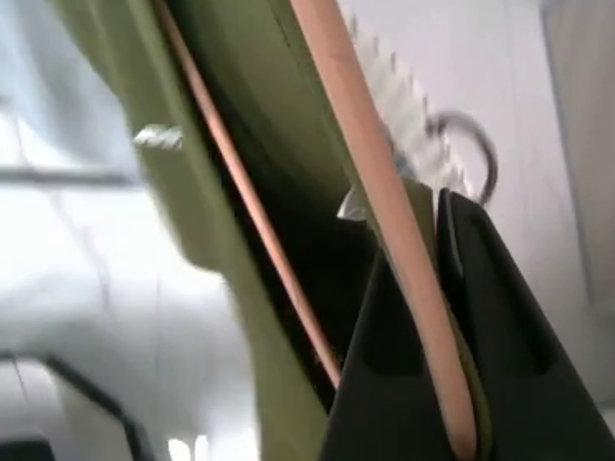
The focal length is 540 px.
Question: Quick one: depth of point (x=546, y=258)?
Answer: Approximately 124.4 cm.

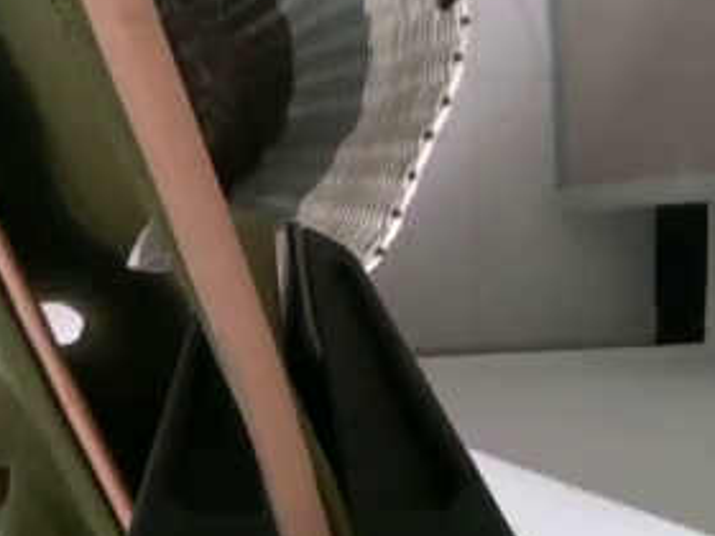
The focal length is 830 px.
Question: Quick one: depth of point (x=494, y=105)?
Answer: Approximately 132.1 cm.

